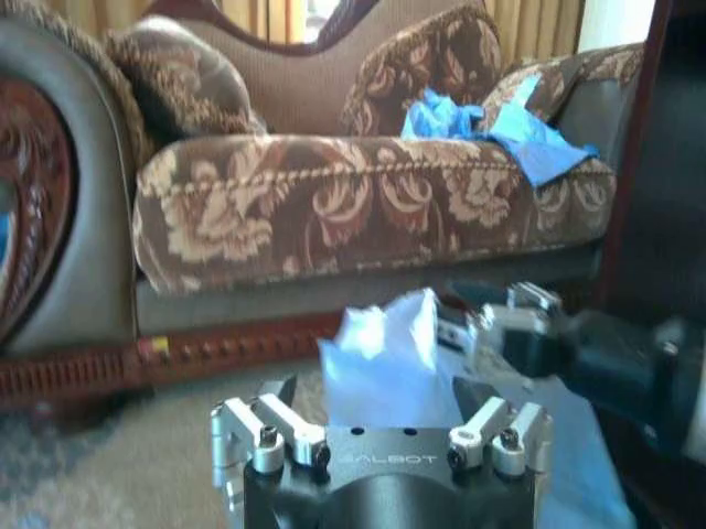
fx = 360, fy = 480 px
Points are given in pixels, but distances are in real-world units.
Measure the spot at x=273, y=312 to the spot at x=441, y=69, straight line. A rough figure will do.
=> My estimate is 1.1 meters.
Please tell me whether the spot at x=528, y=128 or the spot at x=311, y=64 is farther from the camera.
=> The more distant is the spot at x=311, y=64.
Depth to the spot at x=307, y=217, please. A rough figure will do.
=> 0.7 meters from the camera.
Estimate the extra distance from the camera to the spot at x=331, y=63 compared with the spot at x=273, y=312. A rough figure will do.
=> Depth difference is 0.8 meters.
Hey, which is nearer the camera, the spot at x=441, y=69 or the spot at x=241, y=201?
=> Going with the spot at x=241, y=201.
